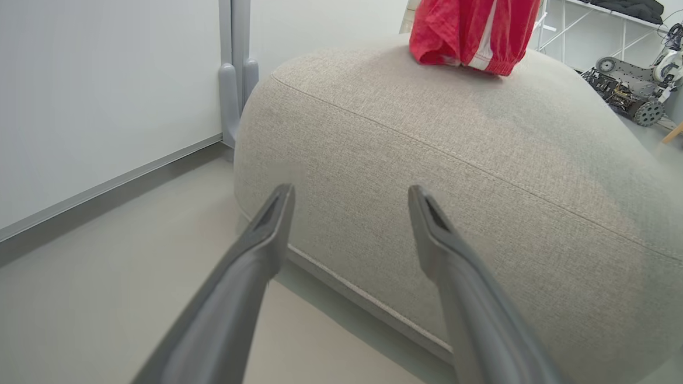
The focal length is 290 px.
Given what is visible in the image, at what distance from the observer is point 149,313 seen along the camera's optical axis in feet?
1.347

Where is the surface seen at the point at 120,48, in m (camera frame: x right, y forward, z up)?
(-0.323, 0.396, 0.210)

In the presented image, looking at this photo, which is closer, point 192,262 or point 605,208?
point 605,208

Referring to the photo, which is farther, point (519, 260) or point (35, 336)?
point (35, 336)

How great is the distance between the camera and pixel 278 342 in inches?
16.57

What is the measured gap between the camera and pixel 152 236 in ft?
1.642

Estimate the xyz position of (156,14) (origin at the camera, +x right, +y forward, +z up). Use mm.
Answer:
(-284, 416, 273)

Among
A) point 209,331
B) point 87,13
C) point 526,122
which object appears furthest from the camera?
point 87,13

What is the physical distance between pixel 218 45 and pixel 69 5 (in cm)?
24.5

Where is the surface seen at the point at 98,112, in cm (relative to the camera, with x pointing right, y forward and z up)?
(-36.5, 41.3, 12.0)

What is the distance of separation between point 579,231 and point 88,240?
671mm

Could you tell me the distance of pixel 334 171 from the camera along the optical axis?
12.21 inches

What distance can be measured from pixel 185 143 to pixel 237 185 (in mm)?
246

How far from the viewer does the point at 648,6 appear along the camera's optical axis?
2.098 metres

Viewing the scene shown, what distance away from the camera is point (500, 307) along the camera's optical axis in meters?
0.063

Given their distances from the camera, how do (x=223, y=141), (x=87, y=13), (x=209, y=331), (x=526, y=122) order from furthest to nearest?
(x=223, y=141) > (x=87, y=13) > (x=526, y=122) > (x=209, y=331)

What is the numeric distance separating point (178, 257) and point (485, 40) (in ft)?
1.811

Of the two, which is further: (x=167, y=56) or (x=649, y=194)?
(x=167, y=56)

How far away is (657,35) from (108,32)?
3.664 m

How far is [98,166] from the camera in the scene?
0.452 m

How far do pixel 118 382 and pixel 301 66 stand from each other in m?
0.452

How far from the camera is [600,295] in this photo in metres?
0.240

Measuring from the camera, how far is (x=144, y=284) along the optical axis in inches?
17.23
